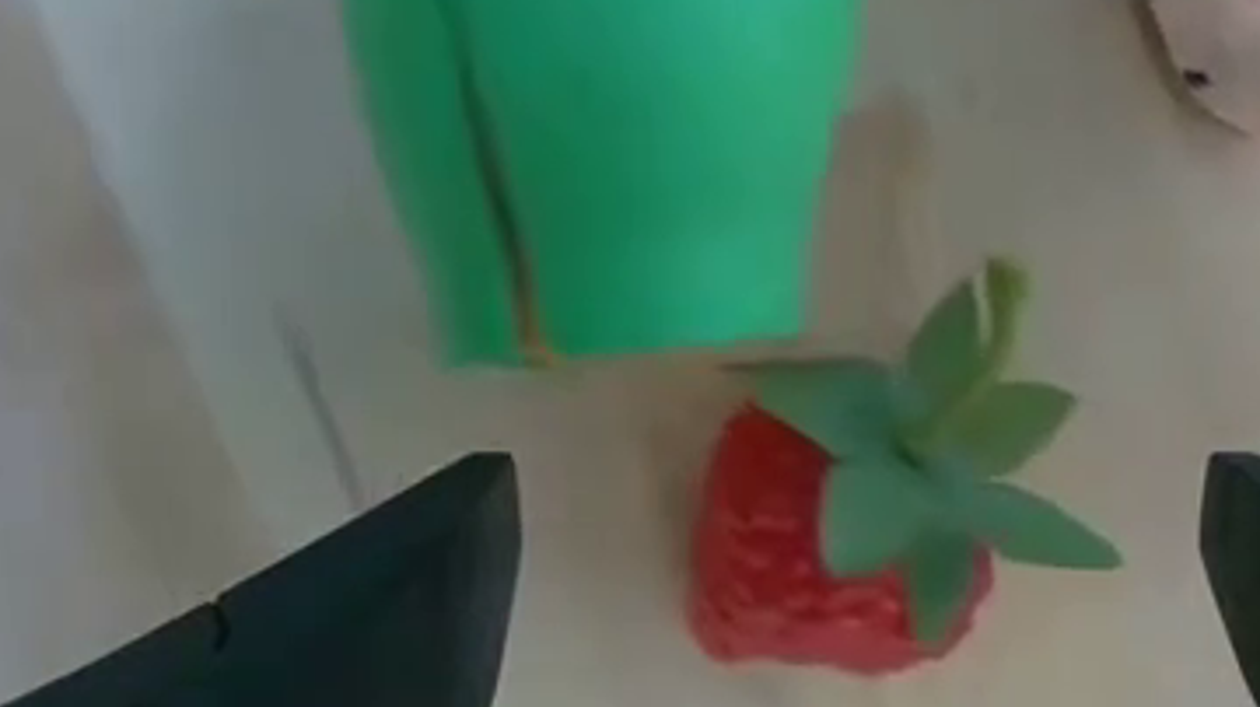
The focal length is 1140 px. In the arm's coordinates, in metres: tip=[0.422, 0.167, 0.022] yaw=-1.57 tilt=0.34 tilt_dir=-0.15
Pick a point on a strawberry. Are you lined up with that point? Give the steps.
Strawberry: at (855, 519)
Where the gripper would land: (898, 507)
Error right in the picture ≈ -0.004 m
Error up in the picture ≈ 0.000 m
Picture right, in the arm's axes = (cos(yaw), sin(yaw)) = (cos(-1.57), sin(-1.57)) = (0.001, -1.000)
Picture up, in the arm's axes = (-sin(yaw), cos(yaw)) = (1.000, 0.001)
Move = error right × picture right + error up × picture up = -0.004 × (0.001, -1.000) + 0.000 × (1.000, 0.001) = (0.000, 0.004) m
Goal = tip + move = (0.422, 0.167) + (0.000, 0.004) = (0.422, 0.171) m
Distance to move = √(0.000² + 0.004²) = 0.004 m
Lined up (within 0.02 m)? 0.004 < 0.02, so yes
